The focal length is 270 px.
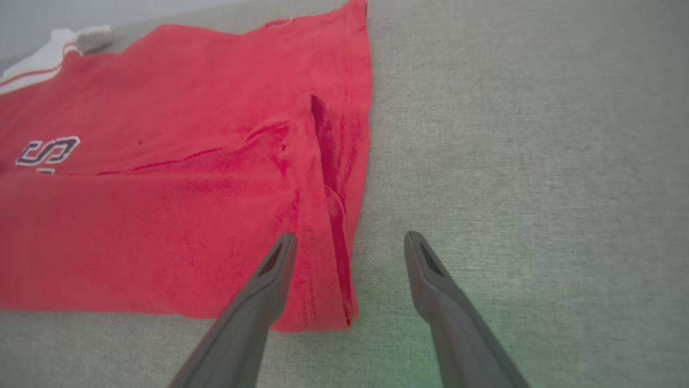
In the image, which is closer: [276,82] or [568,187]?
[568,187]

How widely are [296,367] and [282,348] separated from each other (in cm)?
1.1

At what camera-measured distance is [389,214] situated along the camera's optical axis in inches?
5.78

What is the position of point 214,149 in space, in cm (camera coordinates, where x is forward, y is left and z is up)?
(16.3, 7.9, 2.6)

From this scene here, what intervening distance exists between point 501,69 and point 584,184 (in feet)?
0.30

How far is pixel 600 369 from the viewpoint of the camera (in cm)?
10.7

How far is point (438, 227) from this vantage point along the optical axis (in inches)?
5.51

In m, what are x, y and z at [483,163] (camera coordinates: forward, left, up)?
(0.151, -0.079, 0.016)

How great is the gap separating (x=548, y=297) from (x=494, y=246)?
1.23 inches

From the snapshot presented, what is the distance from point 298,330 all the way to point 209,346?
7.3 cm

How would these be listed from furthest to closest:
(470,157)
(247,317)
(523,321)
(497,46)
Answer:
(497,46) → (470,157) → (523,321) → (247,317)

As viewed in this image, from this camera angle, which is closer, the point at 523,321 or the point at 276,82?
the point at 523,321

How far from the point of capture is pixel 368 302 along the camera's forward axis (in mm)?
131

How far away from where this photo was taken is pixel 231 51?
206 mm

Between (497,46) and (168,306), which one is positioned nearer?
(168,306)

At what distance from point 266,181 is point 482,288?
12.3 centimetres

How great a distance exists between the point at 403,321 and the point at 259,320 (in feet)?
0.26

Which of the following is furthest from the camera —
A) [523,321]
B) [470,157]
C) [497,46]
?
[497,46]

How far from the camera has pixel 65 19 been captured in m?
0.44

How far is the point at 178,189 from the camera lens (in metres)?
0.15

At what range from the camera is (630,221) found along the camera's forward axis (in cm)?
12.7

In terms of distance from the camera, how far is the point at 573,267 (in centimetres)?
12.3

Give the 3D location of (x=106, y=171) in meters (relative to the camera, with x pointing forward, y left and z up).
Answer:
(0.173, 0.157, 0.013)
